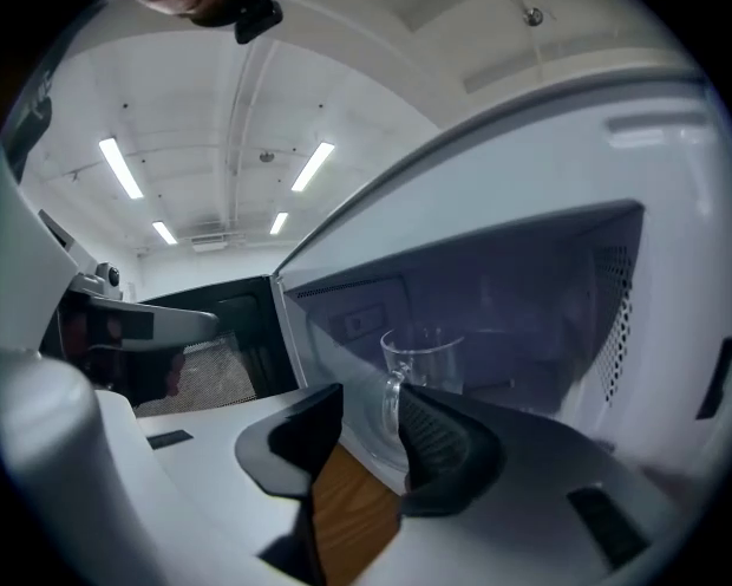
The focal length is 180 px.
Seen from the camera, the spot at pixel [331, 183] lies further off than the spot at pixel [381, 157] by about 0.85 m.
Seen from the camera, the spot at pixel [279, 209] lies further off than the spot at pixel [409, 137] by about 2.19 m.
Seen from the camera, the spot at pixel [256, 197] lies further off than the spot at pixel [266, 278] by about 4.17 m.
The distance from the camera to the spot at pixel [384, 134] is 3.17 m.
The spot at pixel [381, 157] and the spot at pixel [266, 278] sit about 5.16 m from each other.
